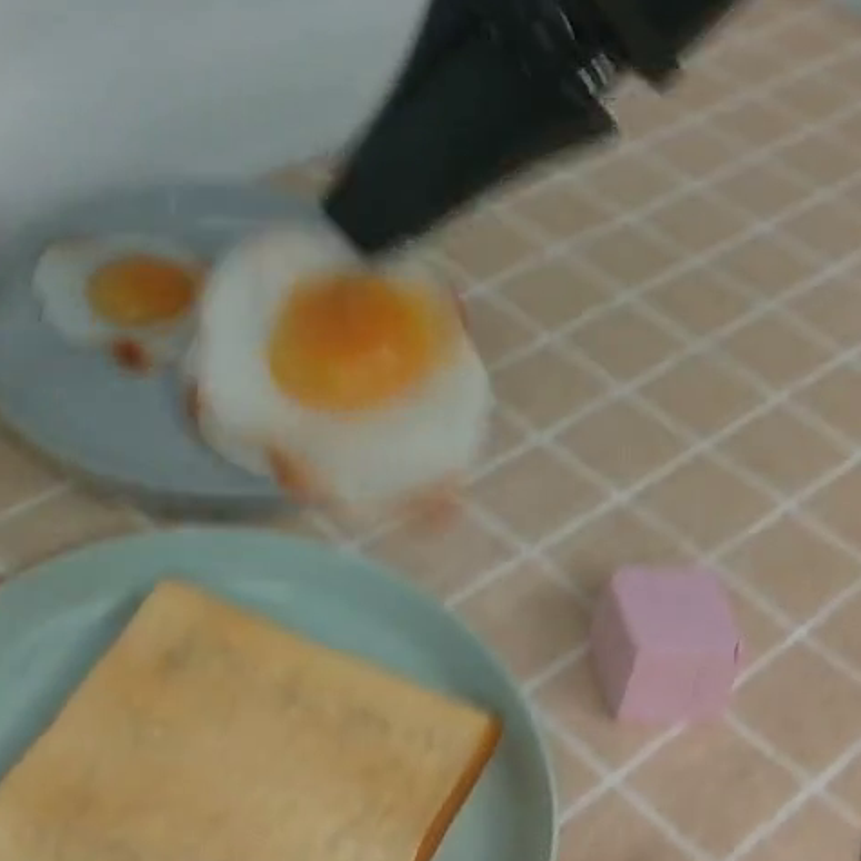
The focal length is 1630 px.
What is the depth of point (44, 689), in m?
0.480
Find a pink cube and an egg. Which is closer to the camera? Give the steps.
Pink cube: pixel (667, 646), depth ≈ 48.9 cm
Egg: pixel (118, 283), depth ≈ 64.2 cm
Depths: 48.9 < 64.2
Answer: pink cube
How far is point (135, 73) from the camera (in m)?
0.652
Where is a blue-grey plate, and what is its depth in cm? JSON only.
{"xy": [95, 414], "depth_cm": 57.9}
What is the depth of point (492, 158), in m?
0.416
